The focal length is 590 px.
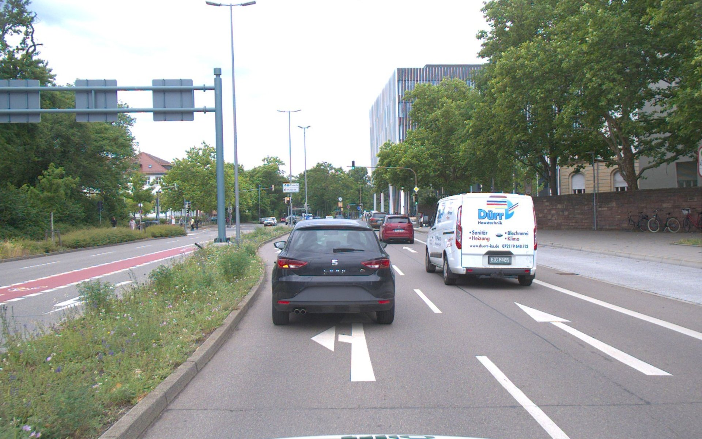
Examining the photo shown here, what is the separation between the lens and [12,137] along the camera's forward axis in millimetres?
38291

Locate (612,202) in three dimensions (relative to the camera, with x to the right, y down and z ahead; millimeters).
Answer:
(15095, -762, 34817)

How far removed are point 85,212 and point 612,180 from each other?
50.7m

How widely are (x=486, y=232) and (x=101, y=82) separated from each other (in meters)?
20.6

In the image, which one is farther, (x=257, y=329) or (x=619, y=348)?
(x=257, y=329)

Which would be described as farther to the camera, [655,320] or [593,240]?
[593,240]

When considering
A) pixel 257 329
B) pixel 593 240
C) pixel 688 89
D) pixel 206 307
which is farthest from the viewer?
pixel 593 240

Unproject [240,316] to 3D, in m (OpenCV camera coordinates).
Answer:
(-1.69, 1.39, 8.59)

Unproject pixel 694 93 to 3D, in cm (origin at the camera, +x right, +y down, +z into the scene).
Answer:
(1292, -447, 2261)

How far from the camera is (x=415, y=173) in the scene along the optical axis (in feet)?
209

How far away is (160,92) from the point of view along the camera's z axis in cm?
2599

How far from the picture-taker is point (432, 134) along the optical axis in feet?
213

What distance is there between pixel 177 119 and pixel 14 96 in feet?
22.8

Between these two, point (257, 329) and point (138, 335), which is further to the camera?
point (257, 329)

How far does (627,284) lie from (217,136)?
60.1ft

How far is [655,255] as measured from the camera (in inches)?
709

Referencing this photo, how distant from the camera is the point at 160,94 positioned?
26.2 meters

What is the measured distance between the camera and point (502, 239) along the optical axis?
1202 centimetres

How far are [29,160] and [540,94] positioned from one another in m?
39.0

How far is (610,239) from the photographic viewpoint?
27.1 meters

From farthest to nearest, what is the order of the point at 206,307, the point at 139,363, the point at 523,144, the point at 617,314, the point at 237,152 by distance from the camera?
the point at 523,144 > the point at 237,152 > the point at 617,314 > the point at 206,307 > the point at 139,363

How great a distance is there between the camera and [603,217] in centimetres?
3568

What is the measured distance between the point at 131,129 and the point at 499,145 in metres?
42.0
